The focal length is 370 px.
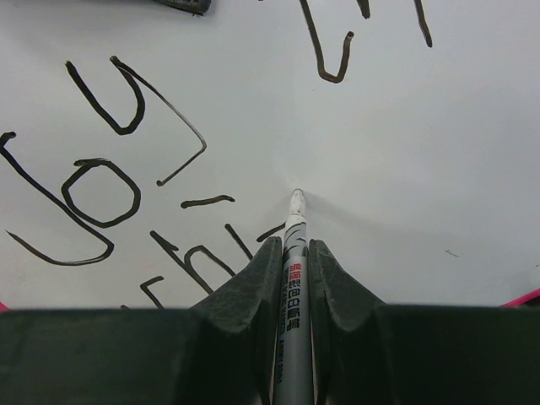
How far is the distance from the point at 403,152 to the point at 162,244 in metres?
0.13

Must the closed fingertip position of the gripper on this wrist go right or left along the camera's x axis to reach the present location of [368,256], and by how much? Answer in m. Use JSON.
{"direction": "right", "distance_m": 0.048}

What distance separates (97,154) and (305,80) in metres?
0.10

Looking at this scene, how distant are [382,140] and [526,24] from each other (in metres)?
0.08

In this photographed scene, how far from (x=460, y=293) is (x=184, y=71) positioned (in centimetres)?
21.2

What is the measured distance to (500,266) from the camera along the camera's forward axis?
0.22 metres

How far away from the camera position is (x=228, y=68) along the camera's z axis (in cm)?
15.9

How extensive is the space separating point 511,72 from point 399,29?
6.2cm

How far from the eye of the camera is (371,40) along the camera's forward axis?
15.6 cm

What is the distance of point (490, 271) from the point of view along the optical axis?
0.22 metres

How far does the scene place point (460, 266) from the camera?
0.721 ft

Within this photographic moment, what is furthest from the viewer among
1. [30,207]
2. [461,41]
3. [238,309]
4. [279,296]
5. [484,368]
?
[30,207]

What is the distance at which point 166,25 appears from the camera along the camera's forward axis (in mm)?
149

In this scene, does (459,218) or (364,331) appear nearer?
(364,331)

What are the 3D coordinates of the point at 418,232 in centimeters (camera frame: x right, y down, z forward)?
(8.6, 1.7, 20.6)

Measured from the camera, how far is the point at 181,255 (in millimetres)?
202

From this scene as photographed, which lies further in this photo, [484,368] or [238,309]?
[238,309]

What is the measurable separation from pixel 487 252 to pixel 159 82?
207 millimetres

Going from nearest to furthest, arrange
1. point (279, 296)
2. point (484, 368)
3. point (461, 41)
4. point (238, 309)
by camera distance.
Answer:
point (484, 368), point (238, 309), point (279, 296), point (461, 41)

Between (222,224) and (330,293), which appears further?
(222,224)

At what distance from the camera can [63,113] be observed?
0.535 ft

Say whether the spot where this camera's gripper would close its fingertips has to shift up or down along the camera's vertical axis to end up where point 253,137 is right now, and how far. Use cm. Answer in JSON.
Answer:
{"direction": "up", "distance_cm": 4.9}

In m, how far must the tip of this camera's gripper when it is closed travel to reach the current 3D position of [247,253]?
0.06

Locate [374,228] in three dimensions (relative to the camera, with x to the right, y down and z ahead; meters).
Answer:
(0.059, 0.015, 0.202)

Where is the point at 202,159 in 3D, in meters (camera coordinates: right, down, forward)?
(-0.032, -0.021, 0.177)

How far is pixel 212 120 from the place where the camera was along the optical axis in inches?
6.63

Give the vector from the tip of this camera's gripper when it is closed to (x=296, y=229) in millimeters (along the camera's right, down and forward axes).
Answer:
(1, -7, 5)
